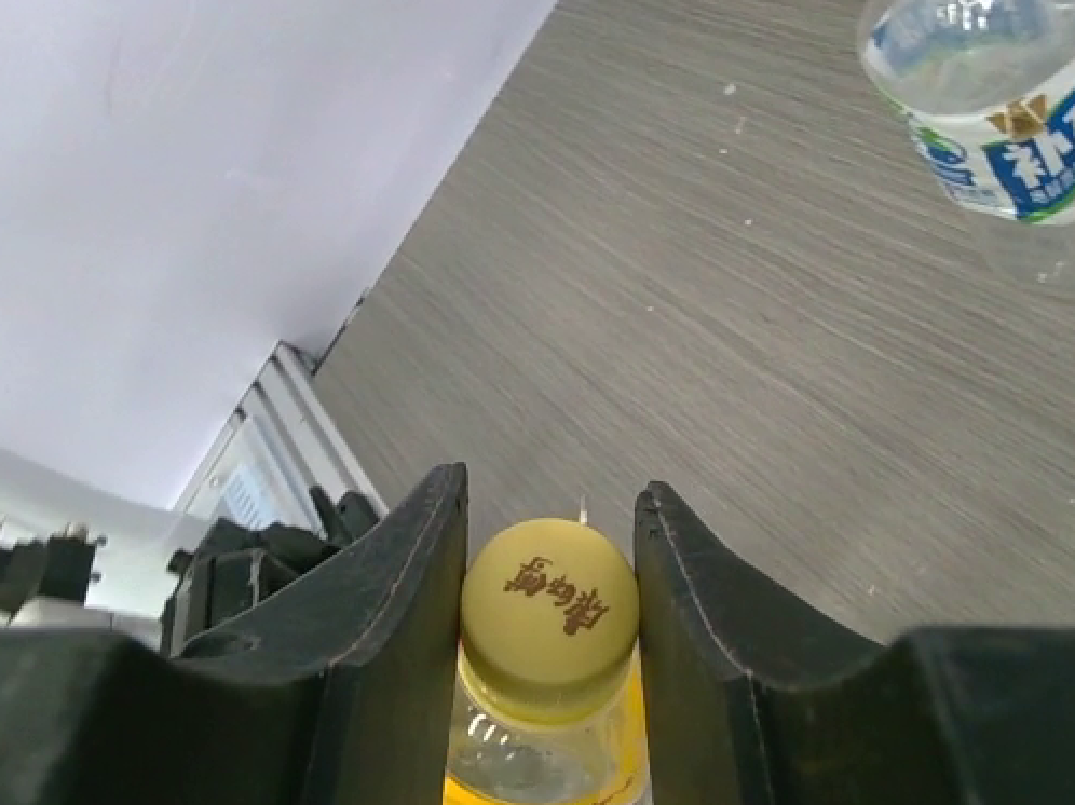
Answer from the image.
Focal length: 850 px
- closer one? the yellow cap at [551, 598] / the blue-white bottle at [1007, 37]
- The yellow cap.
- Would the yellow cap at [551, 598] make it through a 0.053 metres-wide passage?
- Yes.
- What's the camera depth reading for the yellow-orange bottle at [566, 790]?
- 0.161 metres.
